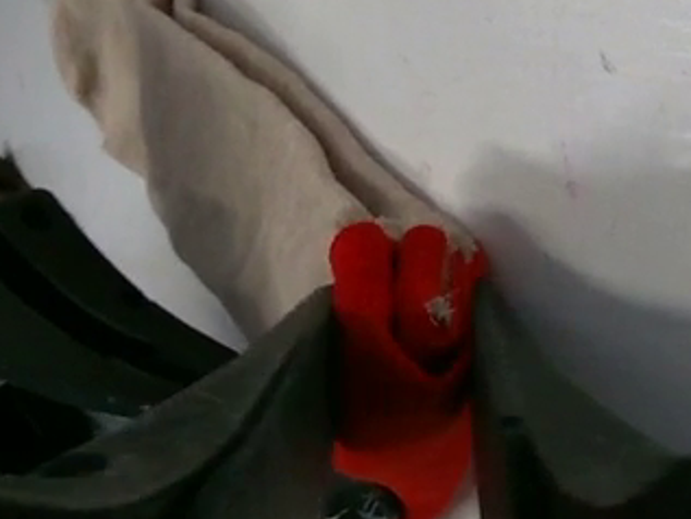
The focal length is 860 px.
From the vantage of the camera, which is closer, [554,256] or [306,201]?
[554,256]

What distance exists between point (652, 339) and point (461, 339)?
3.2cm

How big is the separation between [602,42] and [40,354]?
0.13 m

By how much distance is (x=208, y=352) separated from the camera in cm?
20.0

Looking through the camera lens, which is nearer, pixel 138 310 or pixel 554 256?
pixel 554 256

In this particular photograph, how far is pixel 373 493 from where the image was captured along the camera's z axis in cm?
16.5

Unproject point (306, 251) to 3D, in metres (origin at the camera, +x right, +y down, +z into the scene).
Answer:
(-0.008, -0.002, 0.178)

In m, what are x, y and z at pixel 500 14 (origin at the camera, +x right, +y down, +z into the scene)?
(0.024, -0.038, 0.128)

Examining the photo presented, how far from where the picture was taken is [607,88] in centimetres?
11.4

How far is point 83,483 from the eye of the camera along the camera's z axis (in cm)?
7.2

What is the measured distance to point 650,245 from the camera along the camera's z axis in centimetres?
11.6

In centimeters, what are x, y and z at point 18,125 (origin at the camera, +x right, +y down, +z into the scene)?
(-16.8, -7.0, 45.9)

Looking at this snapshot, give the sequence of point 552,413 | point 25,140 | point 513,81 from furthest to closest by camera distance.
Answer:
point 25,140 > point 513,81 > point 552,413

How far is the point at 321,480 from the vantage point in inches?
4.86

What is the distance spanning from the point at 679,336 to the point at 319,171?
0.08 m

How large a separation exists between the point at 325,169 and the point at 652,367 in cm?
7.7

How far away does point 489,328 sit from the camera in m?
0.12

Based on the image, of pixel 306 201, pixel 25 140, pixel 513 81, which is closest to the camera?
pixel 513 81

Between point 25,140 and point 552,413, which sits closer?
point 552,413

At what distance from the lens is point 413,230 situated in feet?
0.45

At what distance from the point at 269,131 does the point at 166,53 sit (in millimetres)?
45

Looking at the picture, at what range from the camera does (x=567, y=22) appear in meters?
0.12
